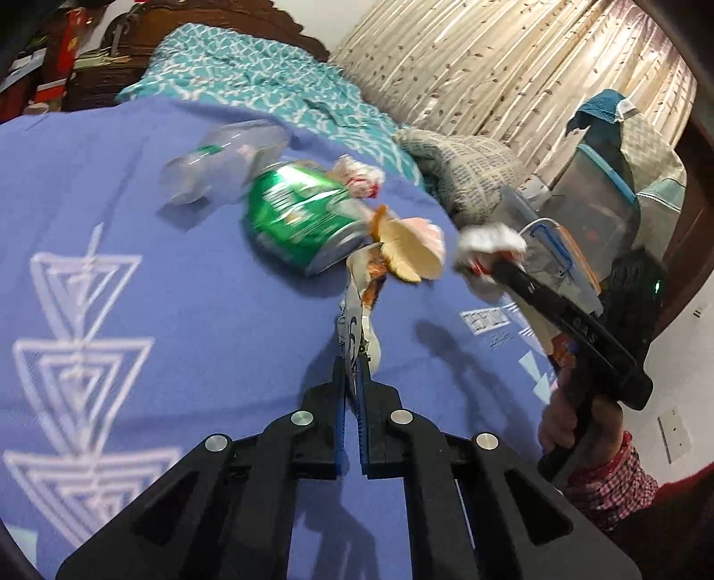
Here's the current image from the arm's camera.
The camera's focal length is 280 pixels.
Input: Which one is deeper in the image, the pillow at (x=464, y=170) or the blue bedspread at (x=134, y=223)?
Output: The pillow
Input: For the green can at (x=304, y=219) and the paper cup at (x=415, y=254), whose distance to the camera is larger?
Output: The paper cup
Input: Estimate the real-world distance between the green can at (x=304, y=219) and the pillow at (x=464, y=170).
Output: 0.718 m
